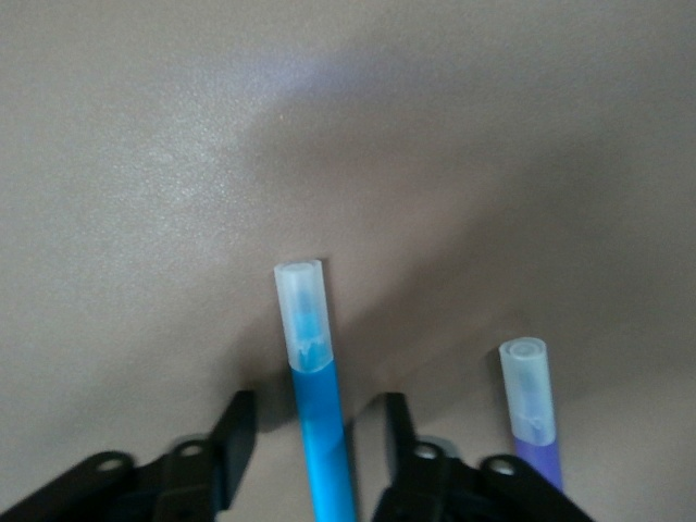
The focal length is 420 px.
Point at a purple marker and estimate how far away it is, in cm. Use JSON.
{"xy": [534, 402], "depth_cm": 14.7}
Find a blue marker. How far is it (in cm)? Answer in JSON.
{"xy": [322, 434], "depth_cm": 14.8}
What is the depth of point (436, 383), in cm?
15.5
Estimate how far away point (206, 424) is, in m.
0.160
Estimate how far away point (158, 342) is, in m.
0.151
